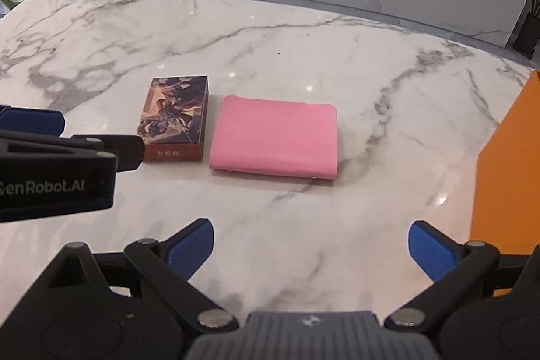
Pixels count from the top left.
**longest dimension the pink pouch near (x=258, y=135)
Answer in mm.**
99 mm

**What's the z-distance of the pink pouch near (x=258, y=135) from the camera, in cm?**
26.1 cm

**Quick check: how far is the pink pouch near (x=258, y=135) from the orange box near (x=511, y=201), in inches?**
7.9 in

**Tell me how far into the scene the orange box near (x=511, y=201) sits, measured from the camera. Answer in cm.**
20.0 cm

